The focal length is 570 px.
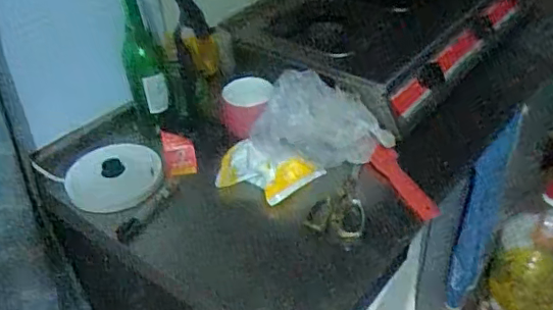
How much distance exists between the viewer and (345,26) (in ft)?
3.438

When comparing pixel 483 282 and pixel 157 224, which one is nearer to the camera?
pixel 157 224

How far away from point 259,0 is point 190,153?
27.9cm

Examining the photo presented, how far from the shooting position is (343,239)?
0.883m

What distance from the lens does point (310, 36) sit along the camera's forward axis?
1080mm

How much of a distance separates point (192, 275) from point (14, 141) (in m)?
0.343

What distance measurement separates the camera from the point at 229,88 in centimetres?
102.2

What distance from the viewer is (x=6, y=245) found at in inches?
36.05

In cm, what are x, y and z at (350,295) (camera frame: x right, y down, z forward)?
(11.7, 22.2, 90.4)

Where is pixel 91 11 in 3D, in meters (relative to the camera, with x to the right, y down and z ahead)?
(-0.320, -0.247, 0.988)

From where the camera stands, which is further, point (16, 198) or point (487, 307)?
point (487, 307)

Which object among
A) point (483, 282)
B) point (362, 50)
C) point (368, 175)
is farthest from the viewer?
point (362, 50)

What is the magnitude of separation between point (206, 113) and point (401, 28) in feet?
1.305

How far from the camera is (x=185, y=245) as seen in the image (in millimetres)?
907

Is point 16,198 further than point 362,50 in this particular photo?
No

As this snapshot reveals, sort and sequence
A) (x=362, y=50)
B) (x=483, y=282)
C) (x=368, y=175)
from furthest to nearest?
1. (x=362, y=50)
2. (x=483, y=282)
3. (x=368, y=175)

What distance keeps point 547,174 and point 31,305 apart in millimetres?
911

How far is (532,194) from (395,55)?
0.367m

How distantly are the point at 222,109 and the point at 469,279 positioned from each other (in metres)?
0.518

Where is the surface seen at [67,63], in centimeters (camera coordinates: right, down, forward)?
(-39.7, -17.4, 108.8)

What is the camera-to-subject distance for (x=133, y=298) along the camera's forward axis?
36.44 inches

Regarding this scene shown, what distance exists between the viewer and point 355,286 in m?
0.900

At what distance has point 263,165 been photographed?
907 mm
